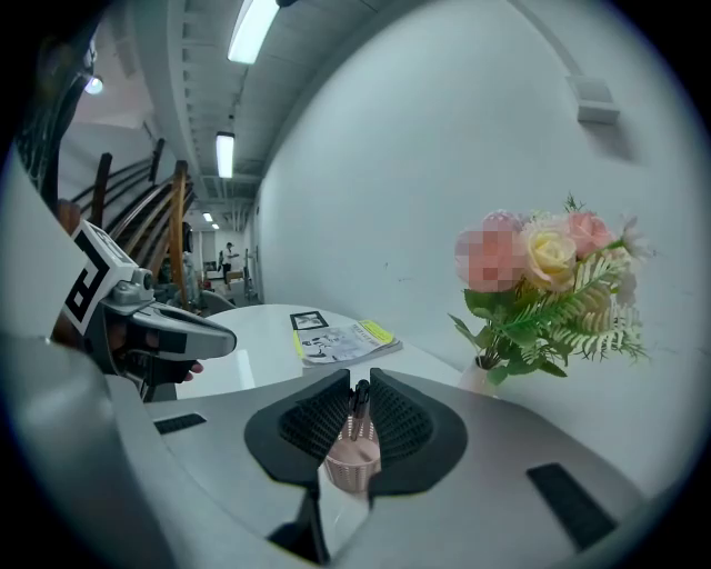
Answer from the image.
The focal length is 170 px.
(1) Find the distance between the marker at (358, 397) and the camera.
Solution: Approx. 0.100 meters.
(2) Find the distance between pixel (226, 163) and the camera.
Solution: Approx. 1.551 meters.
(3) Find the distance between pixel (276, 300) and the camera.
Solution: Approx. 1.711 meters.
